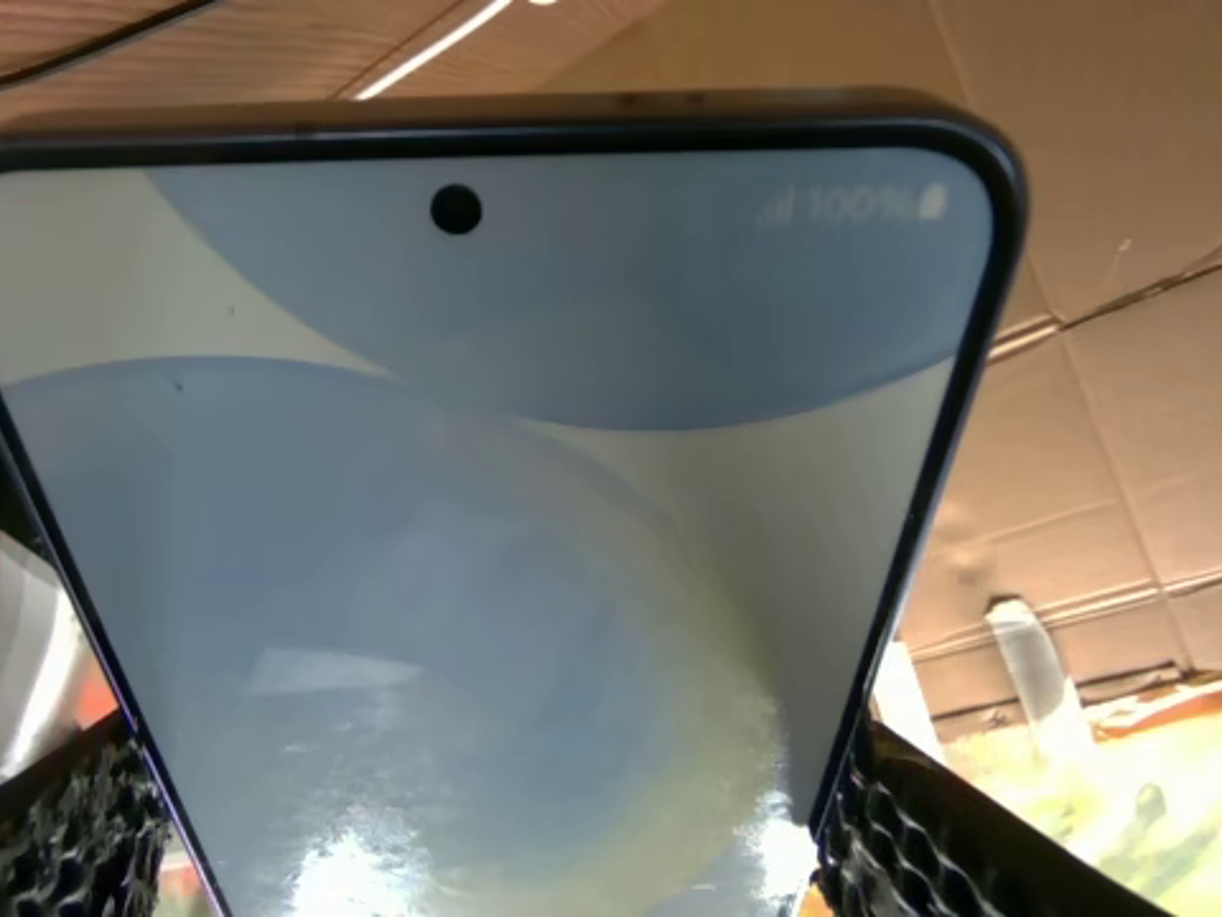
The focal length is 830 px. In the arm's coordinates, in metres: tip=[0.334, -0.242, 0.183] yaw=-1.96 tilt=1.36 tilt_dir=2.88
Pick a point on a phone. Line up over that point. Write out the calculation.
Phone: at (472, 380)
Spot straight below the gripper: (502, 753)
Offset right in the picture ≈ 0.021 m, ignoring height (the point only appears left of the landing spot because of the viewpoint)
Offset up in the picture ≈ 0.020 m
Picture right, in the arm's axes = (cos(yaw), sin(yaw)) = (cos(-1.96), sin(-1.96)) = (-0.379, -0.925)
Picture up, in the arm's axes = (-sin(yaw), cos(yaw)) = (0.925, -0.379)
Move = offset right * picture right + offset up * picture up = 0.021 * (-0.379, -0.925) + 0.020 * (0.925, -0.379) = (0.011, -0.027) m
Target = tip + move = (0.334, -0.242) + (0.011, -0.027) = (0.345, -0.269) m
Distance to move = sqrt(0.011^2 + (-0.027)^2) = 0.029 m
Lined up before the move (within 0.02 m)? 0.029 >= 0.02, so no
